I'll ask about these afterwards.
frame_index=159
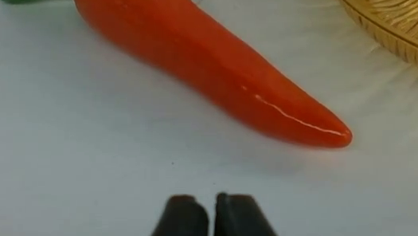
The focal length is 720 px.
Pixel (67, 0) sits 35.2cm from the camera.
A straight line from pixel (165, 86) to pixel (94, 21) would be 4.3cm long.
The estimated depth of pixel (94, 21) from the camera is 31.5cm.
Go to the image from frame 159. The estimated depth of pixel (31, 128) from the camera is 29.3cm.
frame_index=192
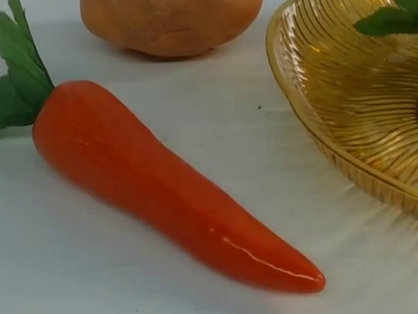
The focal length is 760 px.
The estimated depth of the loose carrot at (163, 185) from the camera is 28.8cm.
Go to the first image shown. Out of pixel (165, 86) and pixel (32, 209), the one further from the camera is pixel (165, 86).
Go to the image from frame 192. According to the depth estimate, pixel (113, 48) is 42.0cm from the camera.
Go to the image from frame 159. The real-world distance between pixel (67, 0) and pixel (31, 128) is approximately 8.6cm.
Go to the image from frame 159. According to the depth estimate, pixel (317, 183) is 27.5cm from the camera.
